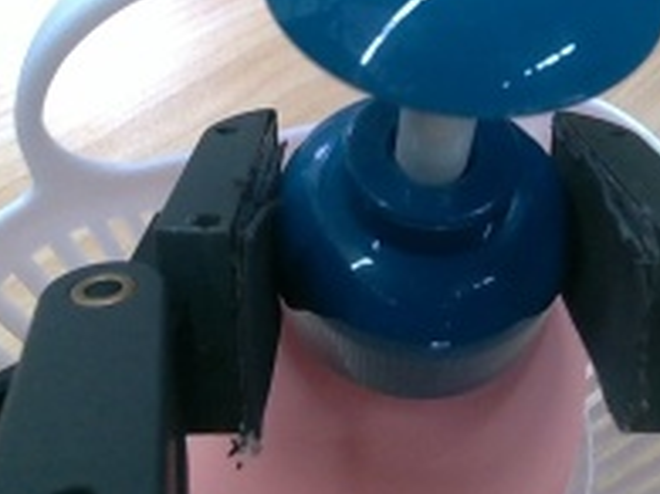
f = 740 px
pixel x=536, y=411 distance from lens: 0.096 meters
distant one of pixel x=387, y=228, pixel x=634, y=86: pixel x=634, y=86
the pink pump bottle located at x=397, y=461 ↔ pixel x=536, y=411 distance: 0.019 meters
